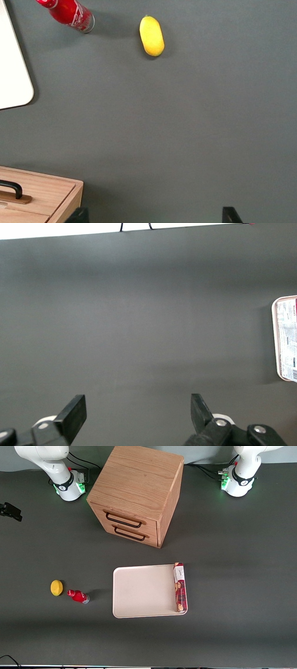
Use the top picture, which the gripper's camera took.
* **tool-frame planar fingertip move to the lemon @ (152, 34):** 25 mm to the left, 221 mm up
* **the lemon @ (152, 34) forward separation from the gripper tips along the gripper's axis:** 362 mm
